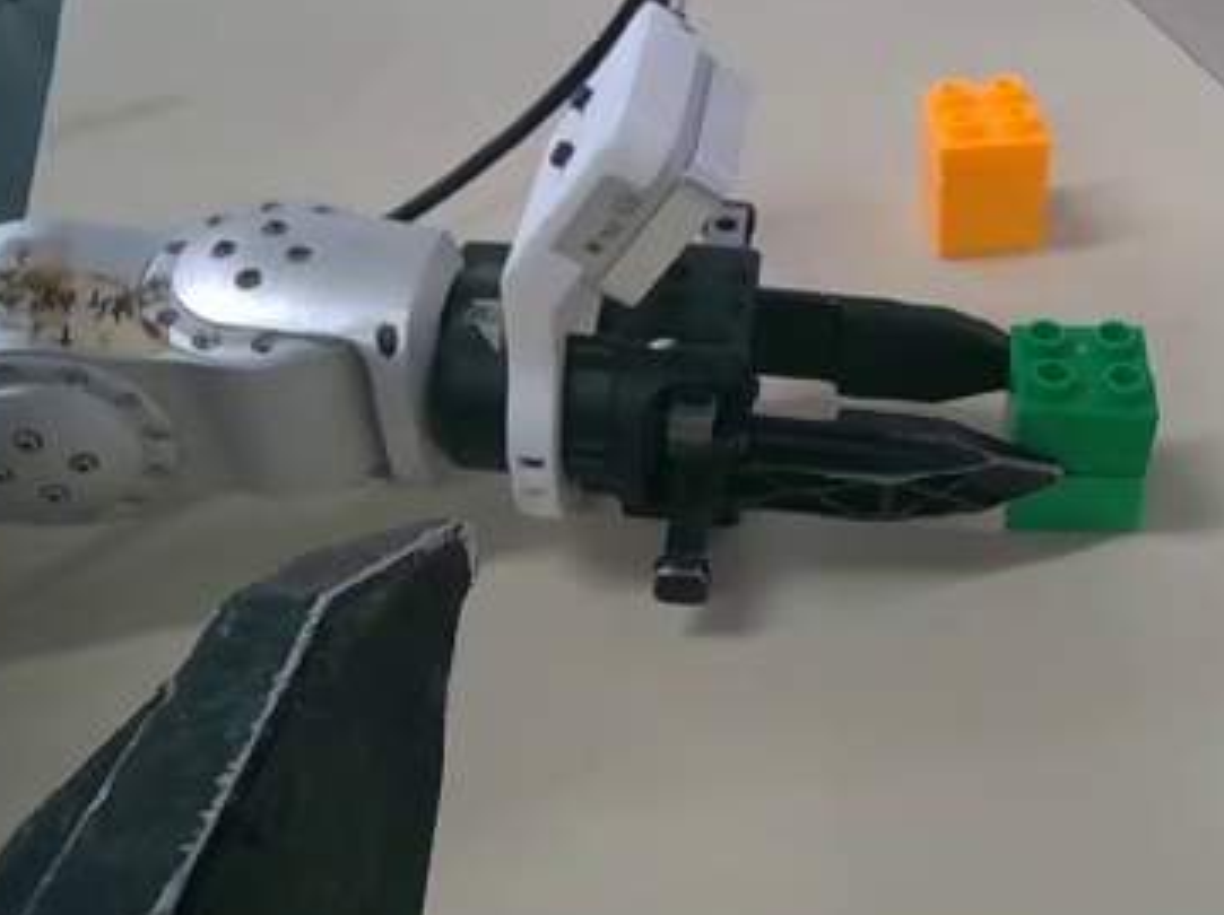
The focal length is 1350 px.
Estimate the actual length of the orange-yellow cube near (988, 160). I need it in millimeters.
50
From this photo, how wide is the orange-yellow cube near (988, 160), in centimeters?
3.3
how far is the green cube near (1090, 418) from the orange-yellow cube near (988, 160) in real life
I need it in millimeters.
106
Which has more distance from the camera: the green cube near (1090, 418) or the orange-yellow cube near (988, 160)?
orange-yellow cube
